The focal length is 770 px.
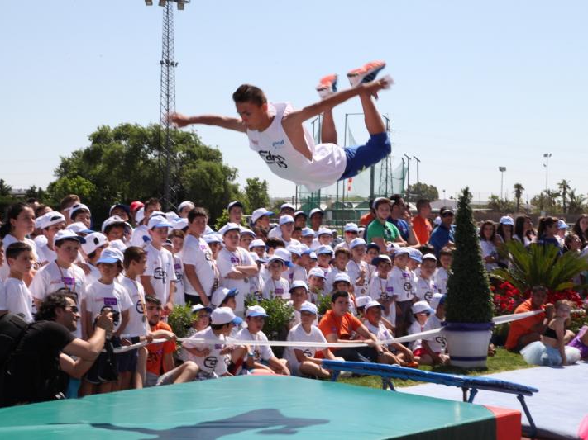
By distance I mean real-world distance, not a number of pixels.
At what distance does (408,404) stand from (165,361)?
275 centimetres

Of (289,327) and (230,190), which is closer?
(289,327)

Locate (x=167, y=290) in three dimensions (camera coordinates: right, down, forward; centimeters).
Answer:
(-137, 77, 834)

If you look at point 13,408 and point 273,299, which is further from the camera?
point 273,299

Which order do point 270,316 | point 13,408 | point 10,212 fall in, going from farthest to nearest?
1. point 270,316
2. point 10,212
3. point 13,408

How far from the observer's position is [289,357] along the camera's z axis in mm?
8945

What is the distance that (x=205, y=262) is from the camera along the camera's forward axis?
8931 millimetres

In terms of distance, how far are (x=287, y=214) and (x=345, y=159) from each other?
16.4 ft

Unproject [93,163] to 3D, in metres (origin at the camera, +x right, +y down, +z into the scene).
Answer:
(-14.56, -4.07, 55.71)

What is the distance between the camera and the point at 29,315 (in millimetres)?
6368

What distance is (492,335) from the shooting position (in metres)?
12.1

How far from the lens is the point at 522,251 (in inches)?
482

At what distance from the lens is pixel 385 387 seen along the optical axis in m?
7.89

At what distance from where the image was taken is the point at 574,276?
41.6 ft

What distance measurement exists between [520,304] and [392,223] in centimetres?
234

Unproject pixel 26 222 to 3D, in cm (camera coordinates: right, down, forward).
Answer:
(-255, 2, 733)

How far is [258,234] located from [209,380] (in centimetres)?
430

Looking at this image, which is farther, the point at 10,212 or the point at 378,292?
the point at 378,292

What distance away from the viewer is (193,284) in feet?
29.1

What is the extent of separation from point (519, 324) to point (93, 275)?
21.9 ft

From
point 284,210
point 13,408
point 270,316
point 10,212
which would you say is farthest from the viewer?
point 284,210

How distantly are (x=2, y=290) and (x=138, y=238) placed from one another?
2.79m

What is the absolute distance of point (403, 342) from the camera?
33.2ft
